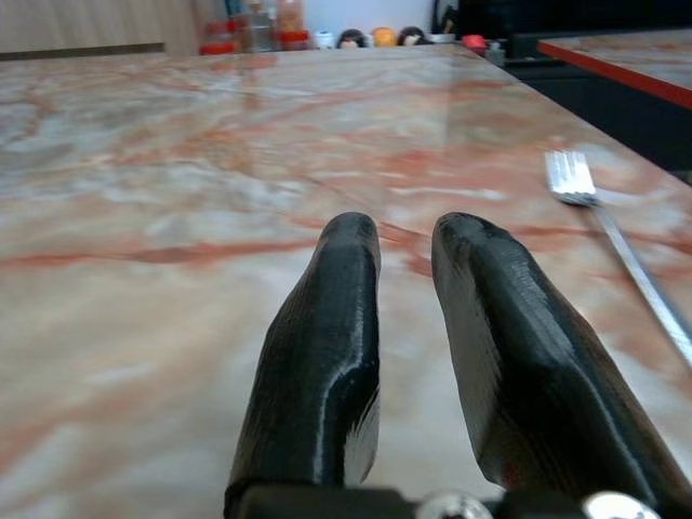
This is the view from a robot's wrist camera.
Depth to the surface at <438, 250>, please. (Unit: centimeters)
9.5 centimeters
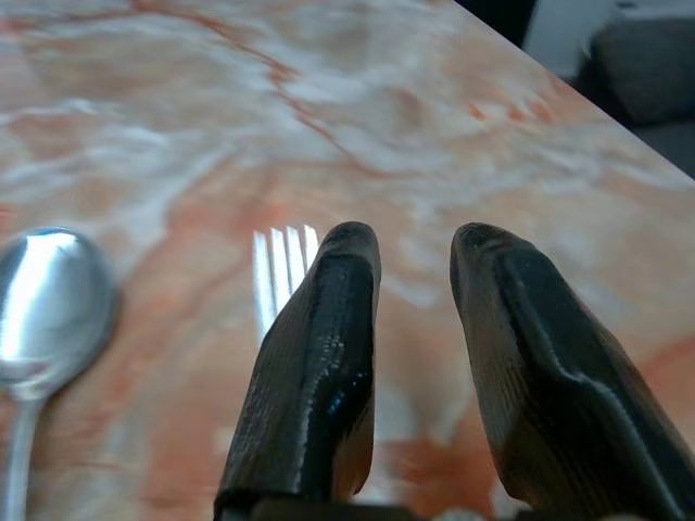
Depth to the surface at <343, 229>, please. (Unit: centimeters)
10.1 centimeters
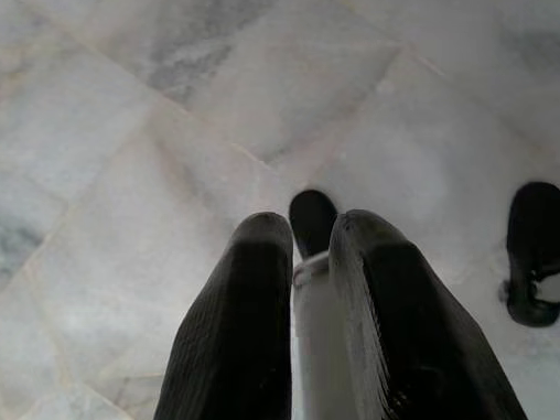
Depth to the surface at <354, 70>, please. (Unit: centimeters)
63.2 centimeters
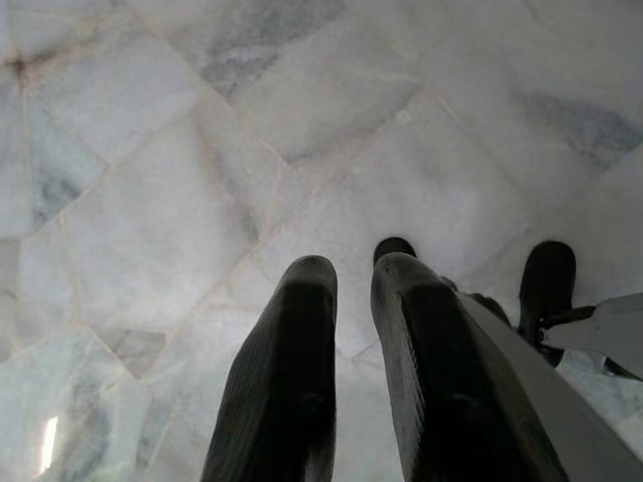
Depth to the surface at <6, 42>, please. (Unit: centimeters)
74.3 centimeters
